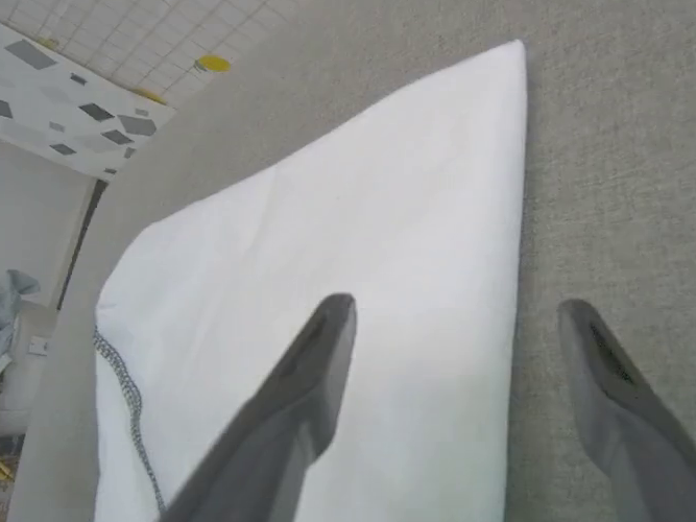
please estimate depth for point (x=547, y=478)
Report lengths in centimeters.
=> The camera is 11.2cm from point (x=547, y=478).
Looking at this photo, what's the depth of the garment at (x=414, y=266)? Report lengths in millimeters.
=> 159mm from the camera.
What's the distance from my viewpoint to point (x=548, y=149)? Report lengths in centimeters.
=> About 14.3cm from the camera.
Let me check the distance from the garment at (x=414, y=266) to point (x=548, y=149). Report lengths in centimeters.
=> About 5.3cm, straight-line.
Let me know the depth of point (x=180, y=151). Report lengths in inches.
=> 16.8in, roughly.
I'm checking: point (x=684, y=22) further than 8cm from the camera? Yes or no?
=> Yes.
